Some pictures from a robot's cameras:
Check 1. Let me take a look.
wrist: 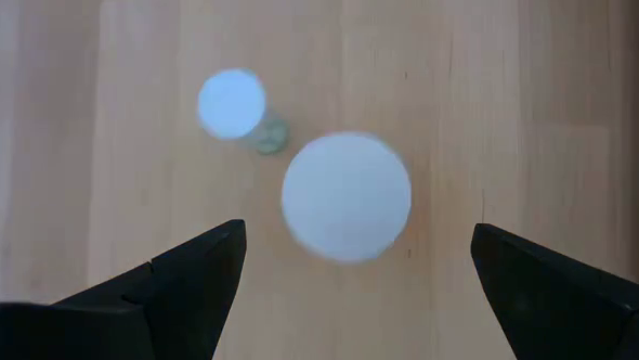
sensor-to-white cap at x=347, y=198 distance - 0.123 m
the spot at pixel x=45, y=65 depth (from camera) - 0.206 m
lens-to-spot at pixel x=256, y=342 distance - 0.187 m
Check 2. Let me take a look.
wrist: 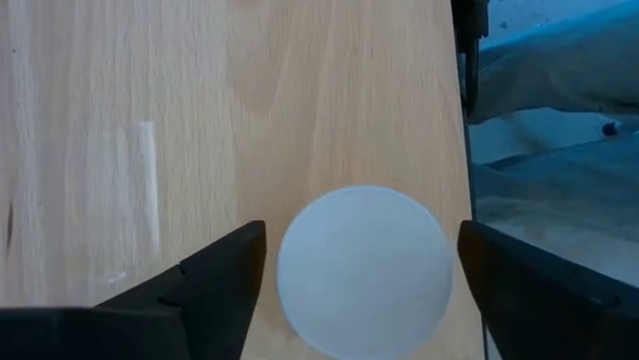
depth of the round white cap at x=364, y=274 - 0.088 m
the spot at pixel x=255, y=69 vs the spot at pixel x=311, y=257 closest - the spot at pixel x=311, y=257
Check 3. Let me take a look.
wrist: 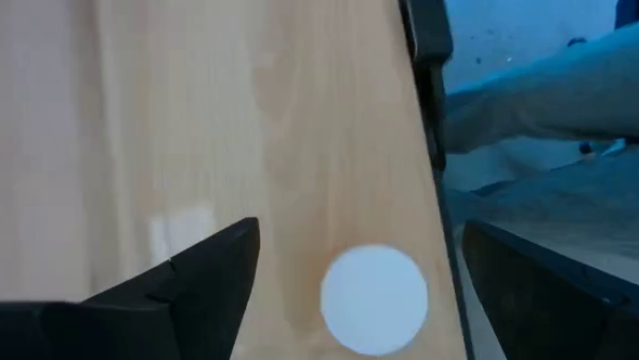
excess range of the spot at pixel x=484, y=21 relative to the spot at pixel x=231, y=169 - 0.916 m
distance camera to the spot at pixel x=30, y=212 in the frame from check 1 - 0.202 m
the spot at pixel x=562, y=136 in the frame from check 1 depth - 0.180 m
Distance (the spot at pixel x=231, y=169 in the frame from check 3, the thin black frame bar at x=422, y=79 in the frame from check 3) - 0.139 m
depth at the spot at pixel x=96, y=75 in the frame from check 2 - 0.157 m
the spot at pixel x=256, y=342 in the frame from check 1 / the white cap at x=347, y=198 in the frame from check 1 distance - 0.112 m
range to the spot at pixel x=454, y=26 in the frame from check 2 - 0.162 m
